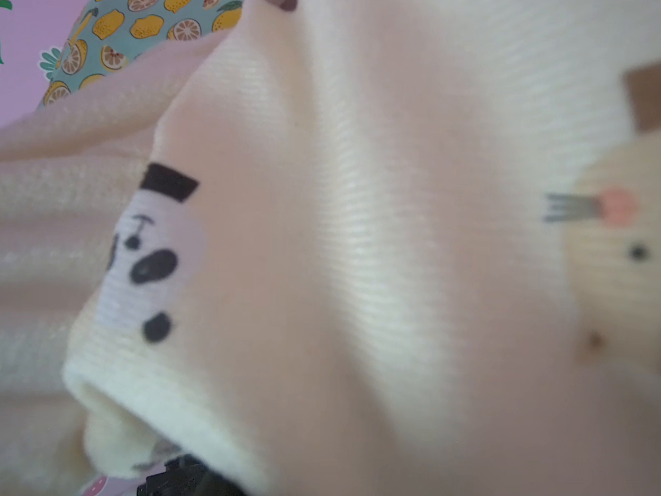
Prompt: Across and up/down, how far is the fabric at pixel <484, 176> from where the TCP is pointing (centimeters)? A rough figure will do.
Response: right: 3 cm and up: 7 cm

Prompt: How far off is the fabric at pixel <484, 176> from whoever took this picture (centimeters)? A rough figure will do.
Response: 6 cm

